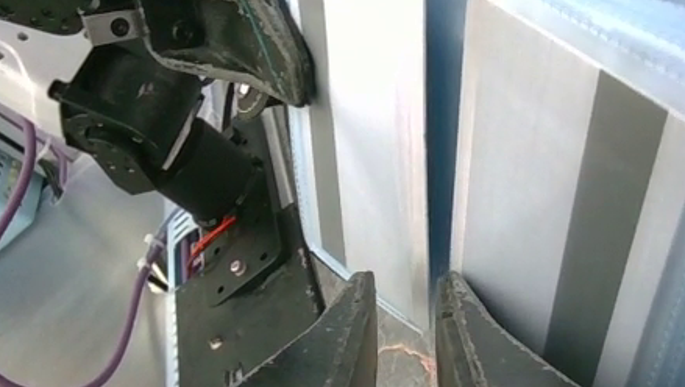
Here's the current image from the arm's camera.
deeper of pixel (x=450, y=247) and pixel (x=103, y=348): Pixel (x=103, y=348).
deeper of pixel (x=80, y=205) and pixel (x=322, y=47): Pixel (x=80, y=205).
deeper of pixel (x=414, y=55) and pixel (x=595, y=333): Pixel (x=414, y=55).
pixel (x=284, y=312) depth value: 43.0 centimeters.
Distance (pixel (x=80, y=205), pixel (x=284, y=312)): 39.8 centimeters.
